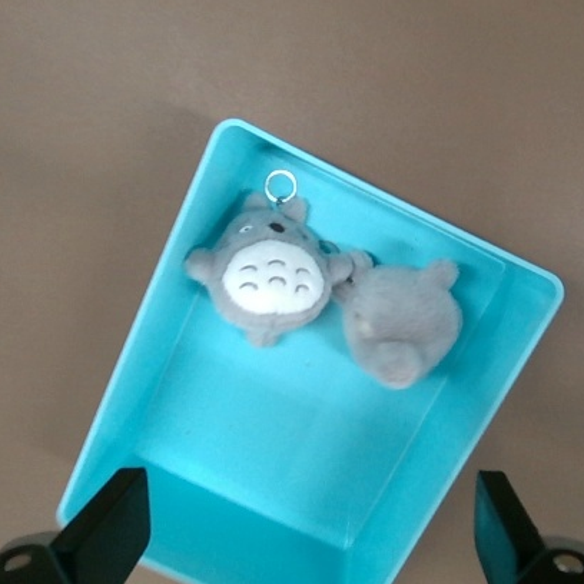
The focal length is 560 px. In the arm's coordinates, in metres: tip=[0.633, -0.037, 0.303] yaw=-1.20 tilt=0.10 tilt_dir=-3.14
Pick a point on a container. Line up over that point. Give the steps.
Container: pixel (169, 415)
Going straight down, the gripper lands at: (344, 319)
Error right in the image ≈ -0.160 m
Error up in the image ≈ -0.103 m
Image right, in the arm's axes = (cos(yaw), sin(yaw)) = (cos(-1.20), sin(-1.20)) = (0.362, -0.932)
Image up, in the arm's axes = (-sin(yaw), cos(yaw)) = (0.932, 0.362)
Move = error right × image right + error up × image up = -0.160 × (0.362, -0.932) + (-0.103) × (0.932, 0.362) = (-0.154, 0.112) m
Target = tip + move = (0.633, -0.037) + (-0.154, 0.112) = (0.479, 0.075) m
Distance to move = √((-0.154)² + 0.112²) = 0.190 m
Lined up already (within 0.02 m)? 0.190 ≥ 0.02, so no
